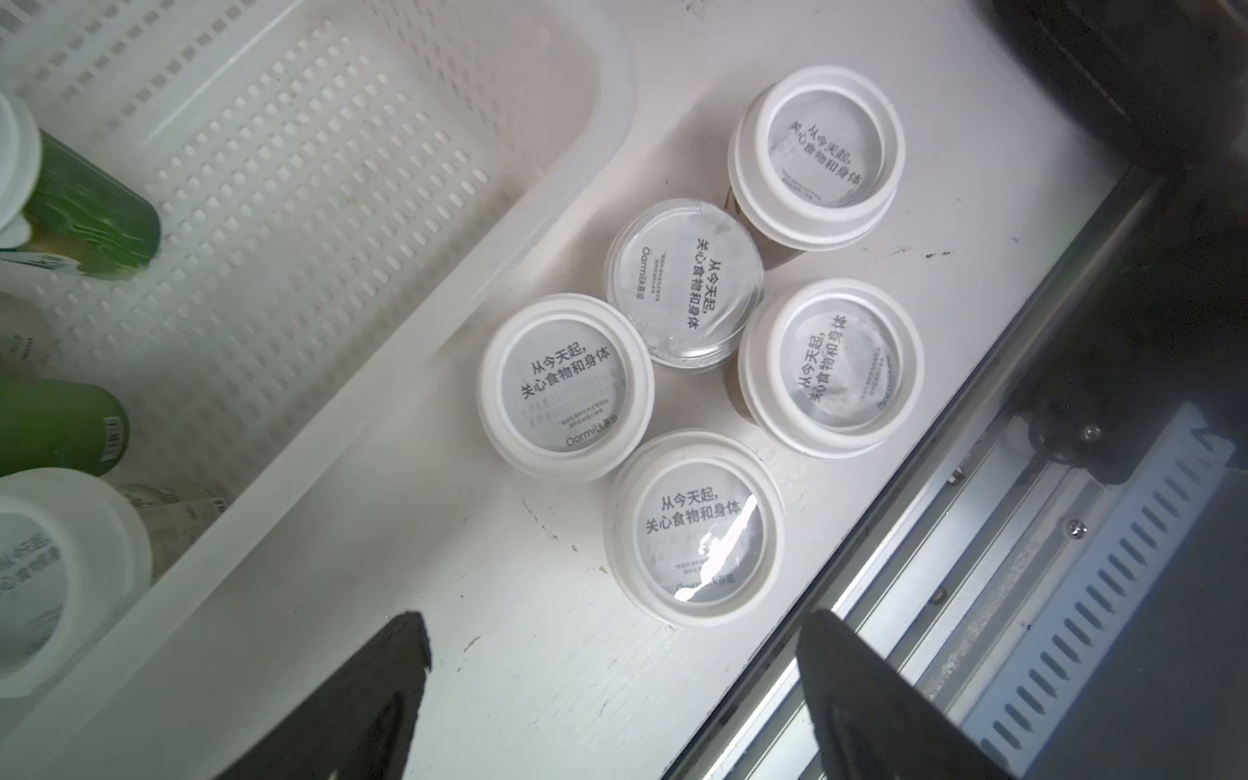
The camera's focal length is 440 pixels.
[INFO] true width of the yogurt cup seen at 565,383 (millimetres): 69
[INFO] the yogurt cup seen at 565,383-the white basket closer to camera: yogurt cup
